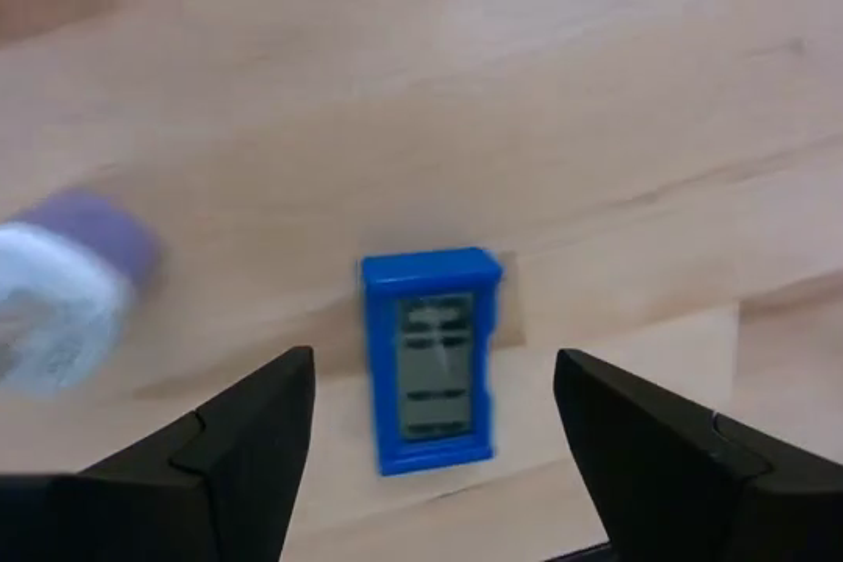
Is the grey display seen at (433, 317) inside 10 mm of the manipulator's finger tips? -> No.
